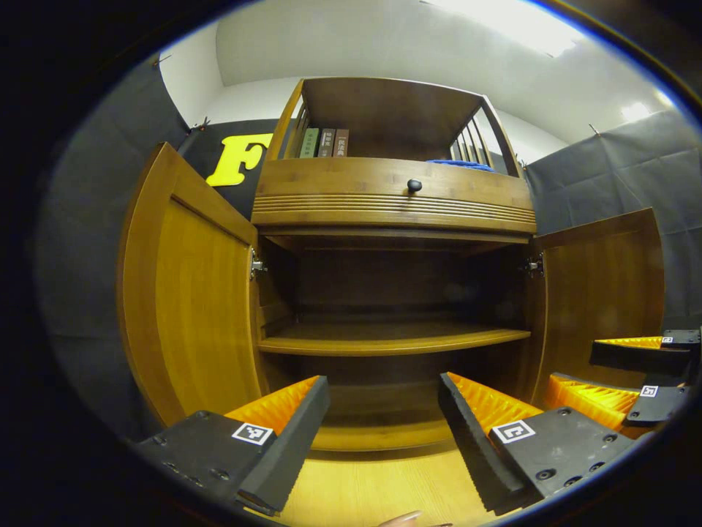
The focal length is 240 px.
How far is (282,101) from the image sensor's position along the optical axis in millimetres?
1218

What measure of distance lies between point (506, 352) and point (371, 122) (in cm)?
94.7

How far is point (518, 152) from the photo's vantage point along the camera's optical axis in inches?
55.28

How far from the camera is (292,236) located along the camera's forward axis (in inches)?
15.76

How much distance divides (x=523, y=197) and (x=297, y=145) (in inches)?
24.42

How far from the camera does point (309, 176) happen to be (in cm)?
39.9

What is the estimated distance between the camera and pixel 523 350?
37.6 cm

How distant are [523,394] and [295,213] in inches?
25.27

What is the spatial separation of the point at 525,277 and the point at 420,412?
0.502 m

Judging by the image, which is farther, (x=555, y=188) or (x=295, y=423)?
(x=555, y=188)

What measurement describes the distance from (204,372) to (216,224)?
0.199m

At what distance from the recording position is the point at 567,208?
771mm

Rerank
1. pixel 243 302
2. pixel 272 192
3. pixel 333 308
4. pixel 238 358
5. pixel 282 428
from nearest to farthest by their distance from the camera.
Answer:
pixel 282 428
pixel 238 358
pixel 243 302
pixel 272 192
pixel 333 308

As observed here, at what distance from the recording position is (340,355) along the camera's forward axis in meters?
0.359

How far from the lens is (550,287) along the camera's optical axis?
1.066 feet

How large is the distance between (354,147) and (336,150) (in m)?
0.210

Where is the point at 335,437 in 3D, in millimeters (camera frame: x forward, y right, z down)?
(415, -57, 470)

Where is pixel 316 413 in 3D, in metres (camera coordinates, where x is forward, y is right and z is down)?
(0.108, -0.023, 0.096)

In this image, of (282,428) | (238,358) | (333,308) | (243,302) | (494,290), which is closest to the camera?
(282,428)

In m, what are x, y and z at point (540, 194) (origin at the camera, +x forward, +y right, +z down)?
(0.950, 1.058, -0.462)

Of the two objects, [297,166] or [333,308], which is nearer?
[297,166]

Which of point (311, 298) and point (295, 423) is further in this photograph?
point (311, 298)

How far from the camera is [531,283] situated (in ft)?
1.251
